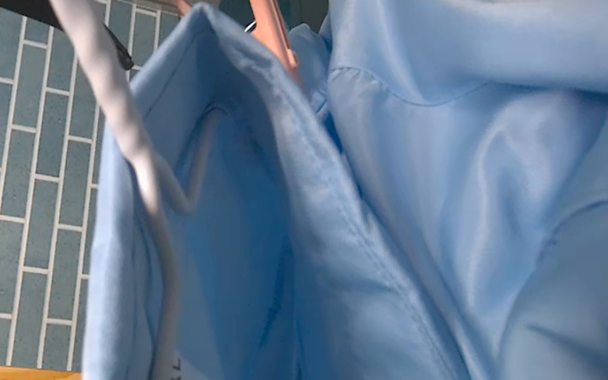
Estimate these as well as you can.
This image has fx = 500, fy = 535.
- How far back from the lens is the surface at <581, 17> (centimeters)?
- about 14.9cm
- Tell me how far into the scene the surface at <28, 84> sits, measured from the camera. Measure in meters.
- about 0.653m
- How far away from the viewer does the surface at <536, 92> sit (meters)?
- about 0.156m
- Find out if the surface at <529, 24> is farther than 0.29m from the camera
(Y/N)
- N
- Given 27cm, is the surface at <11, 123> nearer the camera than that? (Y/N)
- N
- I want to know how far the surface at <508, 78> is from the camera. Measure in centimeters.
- about 15.9cm
